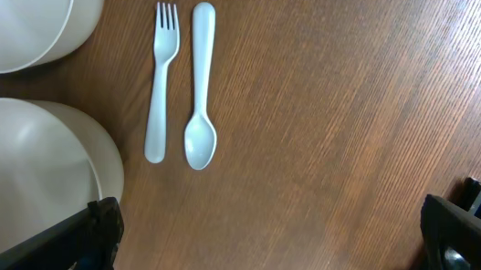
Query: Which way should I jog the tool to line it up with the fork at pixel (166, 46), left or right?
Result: left
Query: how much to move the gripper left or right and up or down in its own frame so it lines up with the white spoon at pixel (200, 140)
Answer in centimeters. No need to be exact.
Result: 6 cm to the left; 8 cm down
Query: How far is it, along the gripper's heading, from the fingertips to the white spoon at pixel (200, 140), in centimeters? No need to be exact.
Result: about 18 cm
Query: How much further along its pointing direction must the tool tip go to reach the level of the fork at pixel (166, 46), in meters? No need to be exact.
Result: about 0.21 m
